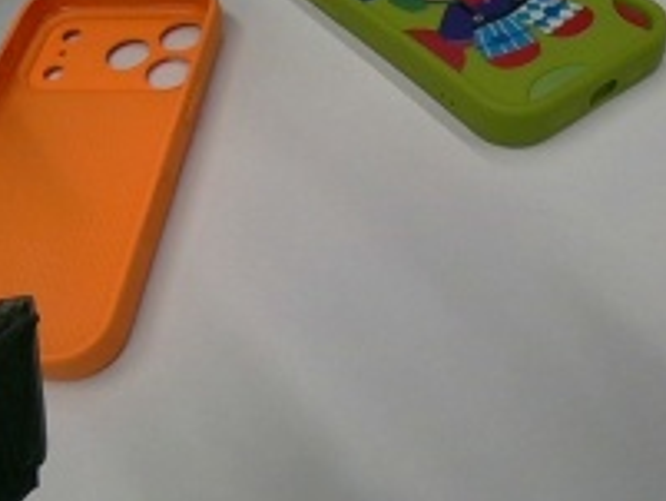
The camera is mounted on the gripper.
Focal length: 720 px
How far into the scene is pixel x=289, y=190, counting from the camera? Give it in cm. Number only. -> 22.0
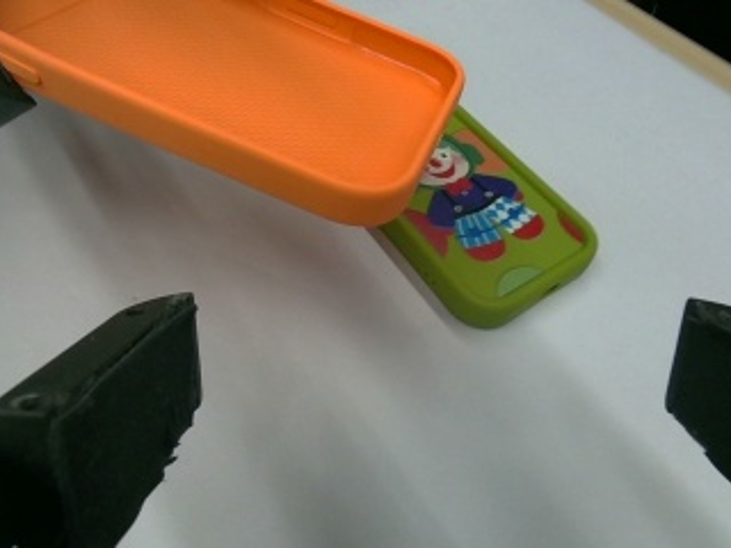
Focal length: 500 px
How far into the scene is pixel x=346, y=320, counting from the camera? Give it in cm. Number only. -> 17.8
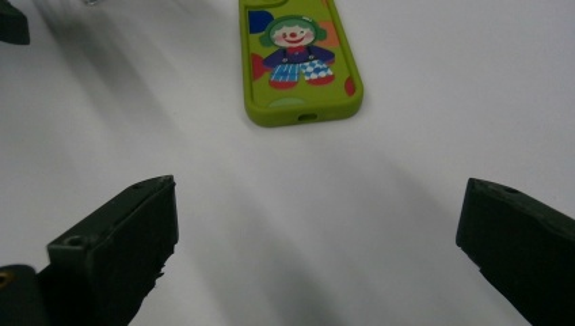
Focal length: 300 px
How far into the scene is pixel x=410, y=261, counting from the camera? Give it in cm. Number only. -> 14.2
